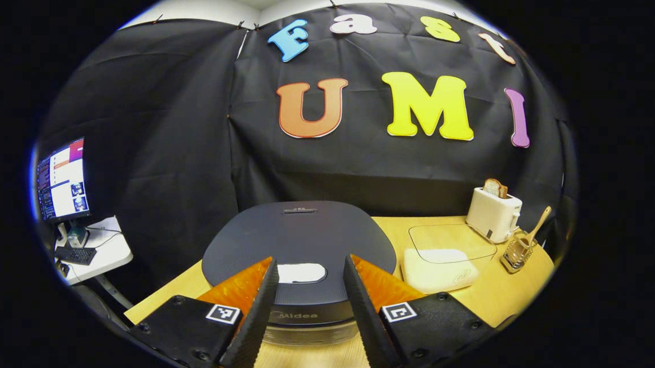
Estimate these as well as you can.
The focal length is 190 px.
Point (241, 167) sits 0.811 m from the camera.
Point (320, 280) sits 0.119 m from the camera.
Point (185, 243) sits 0.620 m from the camera.
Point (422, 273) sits 0.285 m from the camera.
